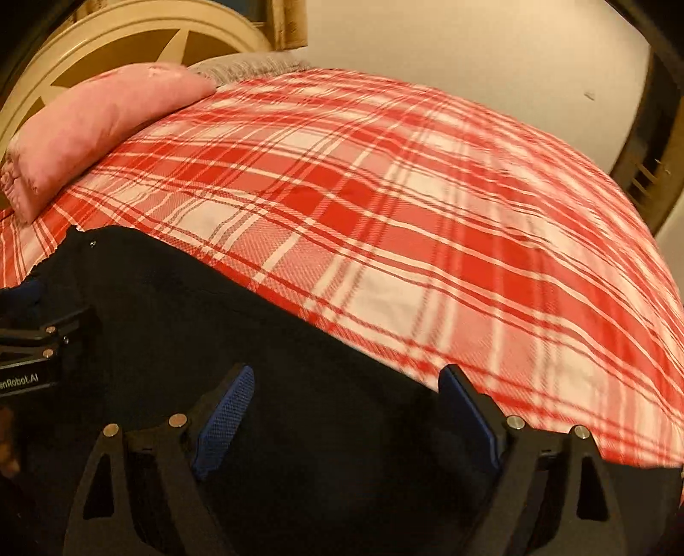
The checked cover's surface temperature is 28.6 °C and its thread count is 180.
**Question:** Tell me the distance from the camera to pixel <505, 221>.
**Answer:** 242 mm

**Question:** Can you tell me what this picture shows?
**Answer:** A gripper is held over a piece of black cloth on a bed with a red and white plaid cover, with a pink pillow near the curved headboard.

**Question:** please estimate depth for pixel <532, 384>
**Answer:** 139 mm

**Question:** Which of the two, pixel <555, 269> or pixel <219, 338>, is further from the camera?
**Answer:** pixel <555, 269>

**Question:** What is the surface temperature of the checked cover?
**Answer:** 28.6 °C

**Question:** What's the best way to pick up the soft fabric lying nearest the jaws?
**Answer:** Pinch an edge and lift gently.

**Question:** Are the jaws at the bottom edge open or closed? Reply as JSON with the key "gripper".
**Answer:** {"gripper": "open"}

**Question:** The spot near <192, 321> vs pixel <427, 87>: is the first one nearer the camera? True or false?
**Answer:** true

